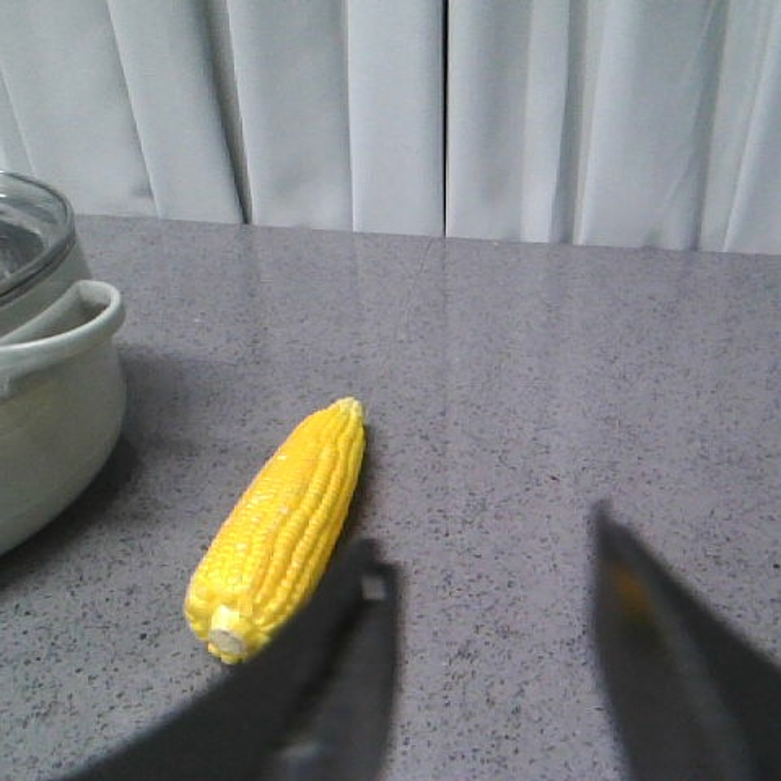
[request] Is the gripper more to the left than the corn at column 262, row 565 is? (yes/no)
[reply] no
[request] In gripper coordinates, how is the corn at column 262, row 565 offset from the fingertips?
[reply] left: 3.7 inches, down: 4.9 inches, forward: 7.5 inches
